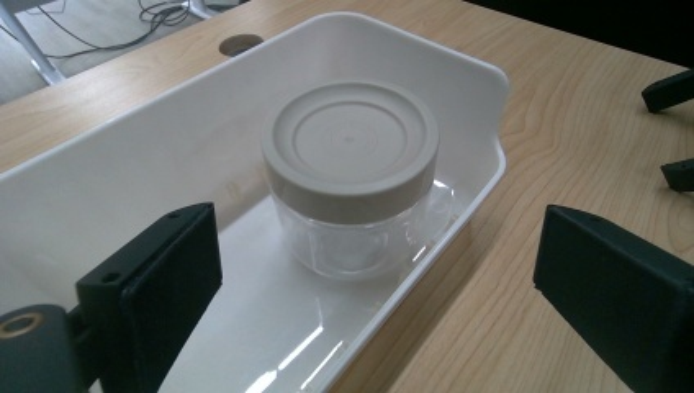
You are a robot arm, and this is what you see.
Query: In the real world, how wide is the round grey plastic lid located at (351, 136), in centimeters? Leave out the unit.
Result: 7.1
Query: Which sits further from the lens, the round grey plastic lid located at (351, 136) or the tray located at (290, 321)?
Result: tray
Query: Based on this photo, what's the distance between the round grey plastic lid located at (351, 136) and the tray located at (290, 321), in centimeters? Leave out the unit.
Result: 10.7
